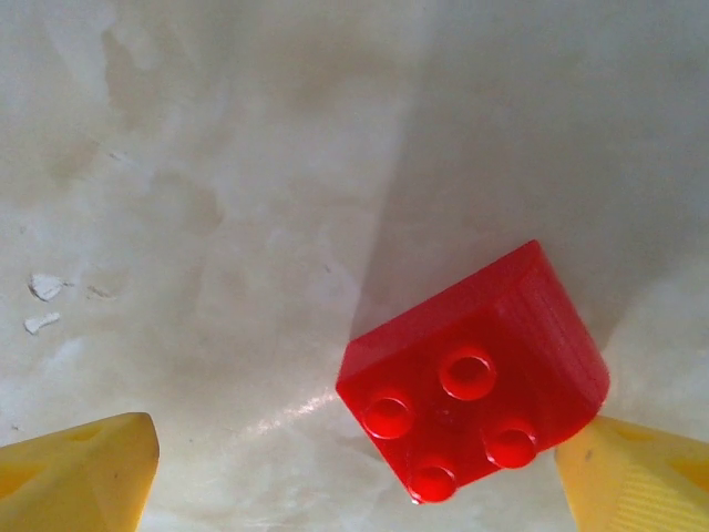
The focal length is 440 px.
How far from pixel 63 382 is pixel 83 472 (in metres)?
0.05

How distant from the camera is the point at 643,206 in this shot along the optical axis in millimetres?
86

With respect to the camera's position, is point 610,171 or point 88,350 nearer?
point 610,171

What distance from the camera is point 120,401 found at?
0.11 m

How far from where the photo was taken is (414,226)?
92 millimetres

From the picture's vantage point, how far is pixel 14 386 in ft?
0.37

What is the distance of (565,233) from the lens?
89 millimetres

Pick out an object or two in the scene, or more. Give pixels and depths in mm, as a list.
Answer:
- bench (222, 166): 93 mm

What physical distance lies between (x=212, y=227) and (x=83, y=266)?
34mm

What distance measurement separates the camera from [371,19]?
0.273 feet

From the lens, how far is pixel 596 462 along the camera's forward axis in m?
0.08

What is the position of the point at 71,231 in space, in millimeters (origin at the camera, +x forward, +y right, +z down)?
(101, -66, -9)

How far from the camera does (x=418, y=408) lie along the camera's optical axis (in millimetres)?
80

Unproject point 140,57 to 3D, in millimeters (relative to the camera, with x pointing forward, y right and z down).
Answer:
(90, -45, -44)

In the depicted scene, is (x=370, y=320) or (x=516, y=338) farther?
(x=370, y=320)

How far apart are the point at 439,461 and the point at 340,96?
73mm

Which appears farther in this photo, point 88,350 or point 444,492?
point 88,350

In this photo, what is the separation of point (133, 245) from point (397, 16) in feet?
0.25
